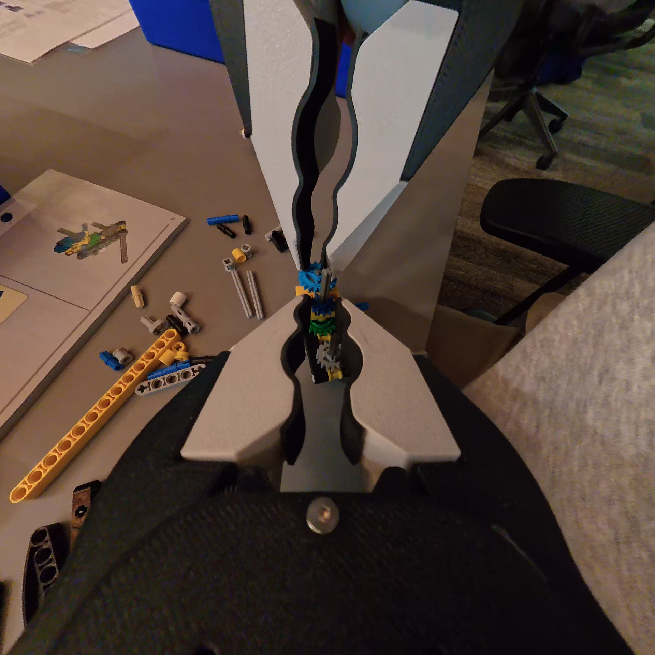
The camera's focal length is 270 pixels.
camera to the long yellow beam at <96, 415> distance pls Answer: Somewhere near 14.9 centimeters.
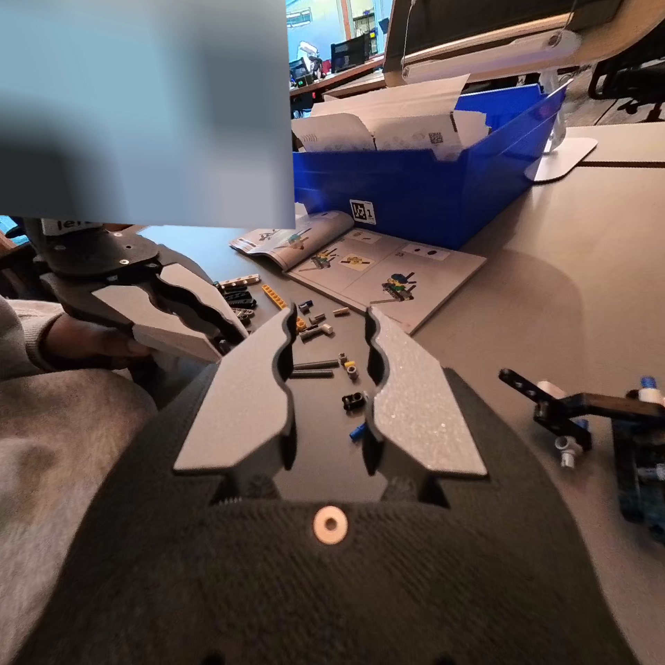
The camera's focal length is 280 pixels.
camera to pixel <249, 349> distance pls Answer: Somewhere near 10.0 centimeters.
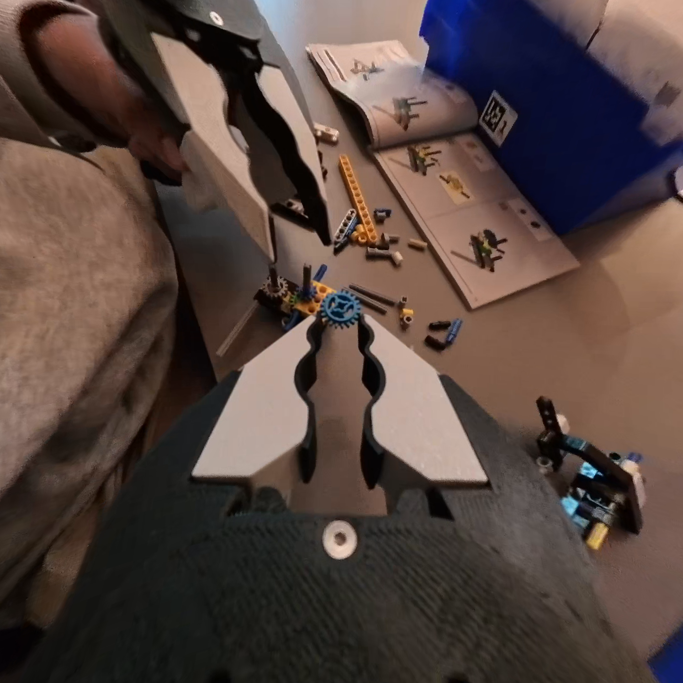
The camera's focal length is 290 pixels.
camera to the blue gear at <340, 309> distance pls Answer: Somewhere near 15.1 centimeters.
